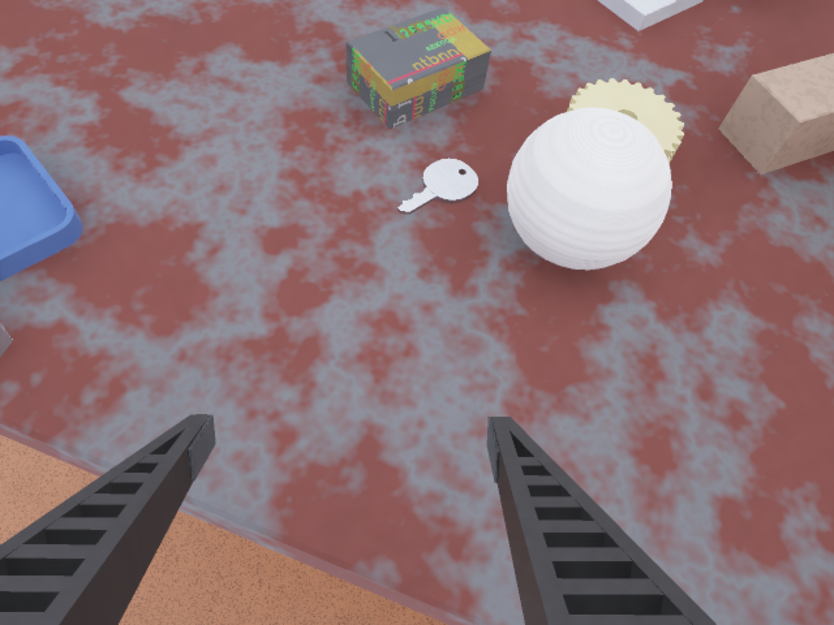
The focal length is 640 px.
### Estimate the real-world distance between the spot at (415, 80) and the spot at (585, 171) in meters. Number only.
0.114

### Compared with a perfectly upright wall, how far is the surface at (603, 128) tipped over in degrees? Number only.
82

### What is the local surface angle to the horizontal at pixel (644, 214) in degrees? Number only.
63

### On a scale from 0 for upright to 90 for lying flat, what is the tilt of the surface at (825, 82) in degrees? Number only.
90

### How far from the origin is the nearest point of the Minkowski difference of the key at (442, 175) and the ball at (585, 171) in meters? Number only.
0.024

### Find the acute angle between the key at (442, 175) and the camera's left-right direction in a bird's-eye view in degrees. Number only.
40

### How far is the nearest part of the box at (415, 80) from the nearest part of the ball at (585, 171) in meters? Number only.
0.068

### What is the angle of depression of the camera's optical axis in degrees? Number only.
58

